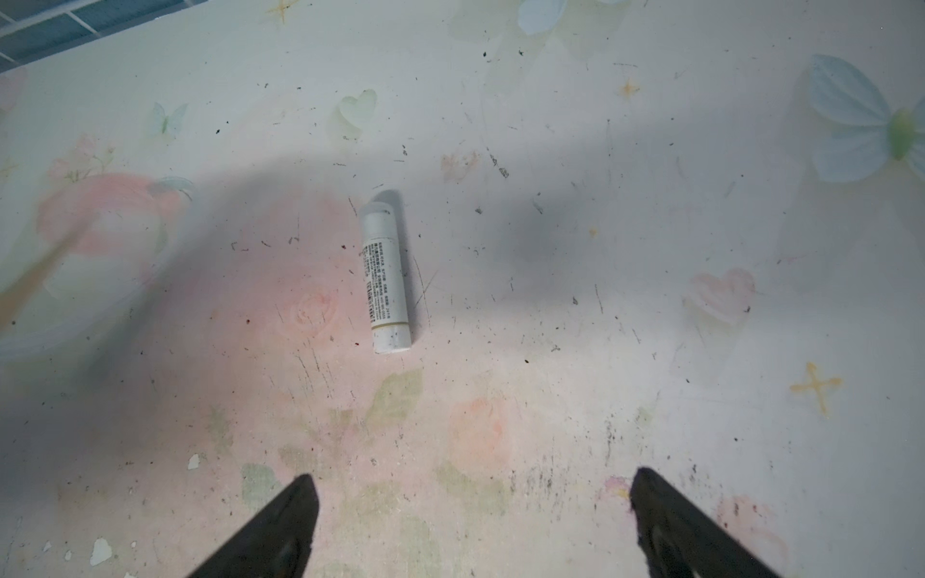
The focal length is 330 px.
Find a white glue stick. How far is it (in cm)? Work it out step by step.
Pixel: (380, 254)
Edges: (374, 201), (393, 352)
Size in pixels = √((393 - 374)² + (352 - 201)²) = 152 px
Physical size ≈ 9.9 cm
Distance = focal length × physical size / size in pixels = 330 × 9.9 / 152 = 21.5 cm
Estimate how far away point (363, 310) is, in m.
0.24
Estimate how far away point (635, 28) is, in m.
0.24
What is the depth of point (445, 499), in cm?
21.3
